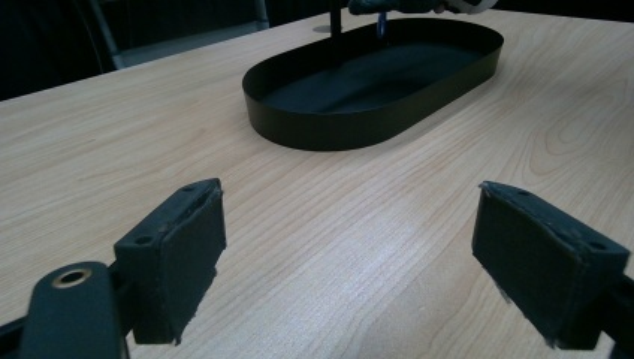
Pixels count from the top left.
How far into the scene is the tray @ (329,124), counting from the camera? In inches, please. 8.8 in.
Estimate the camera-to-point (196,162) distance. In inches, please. 9.2 in.
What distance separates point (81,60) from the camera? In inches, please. 39.8 in.
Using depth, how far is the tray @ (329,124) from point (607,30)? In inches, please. 18.1 in.
